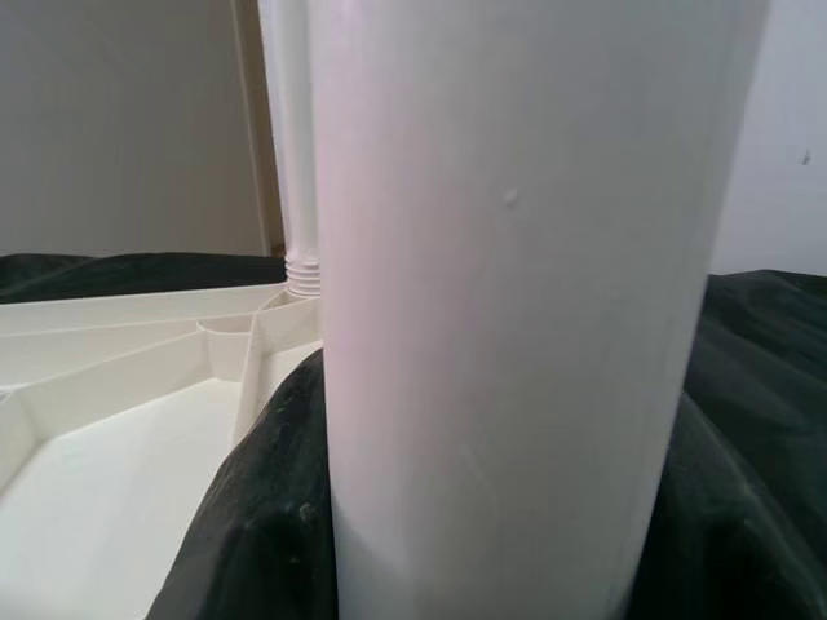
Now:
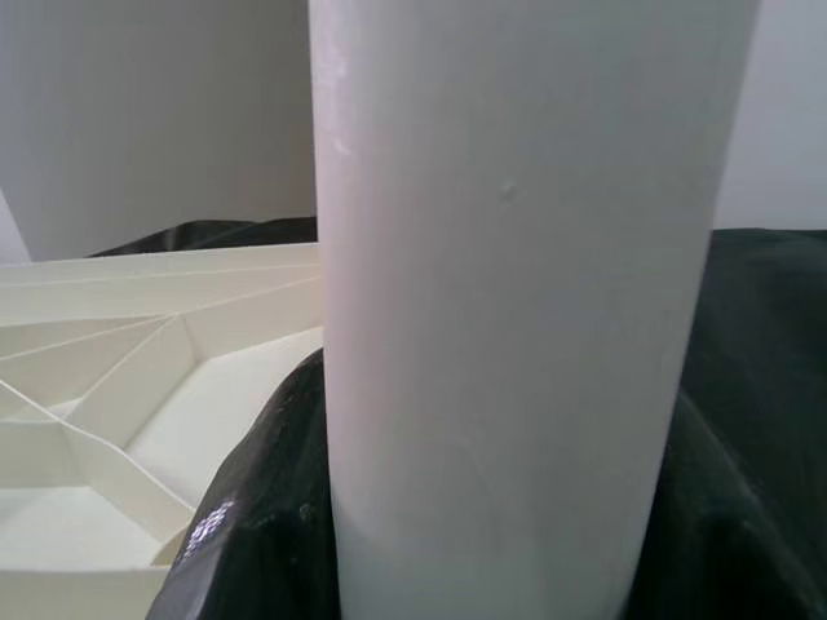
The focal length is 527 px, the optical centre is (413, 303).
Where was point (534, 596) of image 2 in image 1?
out of view
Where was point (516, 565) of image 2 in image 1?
out of view
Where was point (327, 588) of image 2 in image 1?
on the gripper
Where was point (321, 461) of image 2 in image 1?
on the gripper
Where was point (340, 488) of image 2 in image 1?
moved
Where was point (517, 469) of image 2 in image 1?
out of view
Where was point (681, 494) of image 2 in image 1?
on the gripper
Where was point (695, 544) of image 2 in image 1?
on the gripper
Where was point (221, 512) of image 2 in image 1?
on the gripper
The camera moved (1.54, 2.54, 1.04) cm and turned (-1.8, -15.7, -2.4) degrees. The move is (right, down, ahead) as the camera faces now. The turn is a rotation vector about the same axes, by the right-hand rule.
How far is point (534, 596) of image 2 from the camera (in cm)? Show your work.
Match in image 1: out of view, so can't triangulate
Estimated depth ≈ 5.8 cm
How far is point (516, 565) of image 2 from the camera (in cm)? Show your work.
Match in image 1: out of view, so can't triangulate
Estimated depth ≈ 5.6 cm
